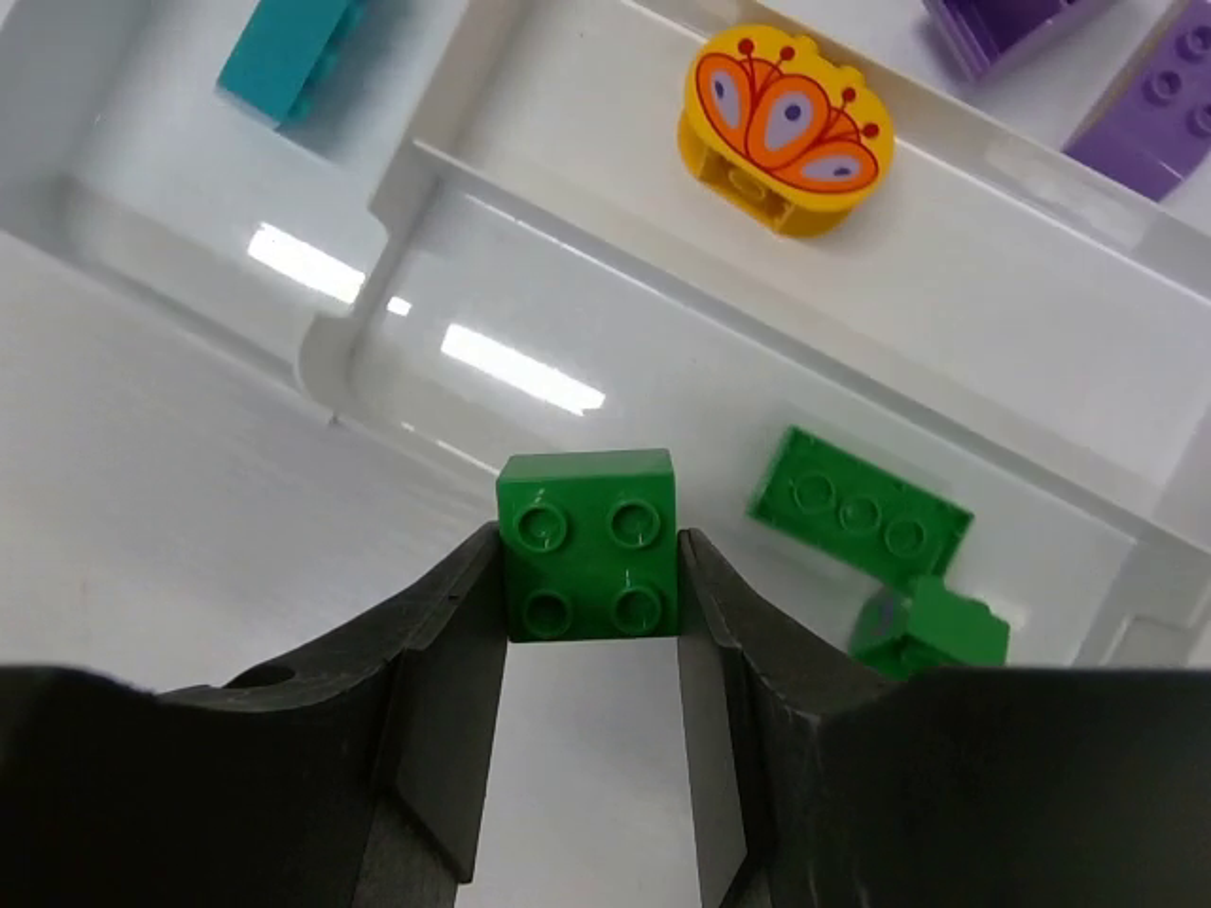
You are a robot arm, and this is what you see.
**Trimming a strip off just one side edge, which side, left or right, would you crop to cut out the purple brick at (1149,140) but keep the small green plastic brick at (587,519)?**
Right.

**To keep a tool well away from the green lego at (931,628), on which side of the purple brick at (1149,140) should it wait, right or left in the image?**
Right.

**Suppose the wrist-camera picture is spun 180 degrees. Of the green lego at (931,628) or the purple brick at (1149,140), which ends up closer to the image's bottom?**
The purple brick.

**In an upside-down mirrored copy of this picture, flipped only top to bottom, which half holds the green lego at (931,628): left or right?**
Right.

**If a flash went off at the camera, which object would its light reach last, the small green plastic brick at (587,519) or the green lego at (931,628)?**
The green lego.

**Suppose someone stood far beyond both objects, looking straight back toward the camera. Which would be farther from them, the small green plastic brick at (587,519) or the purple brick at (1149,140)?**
The small green plastic brick.

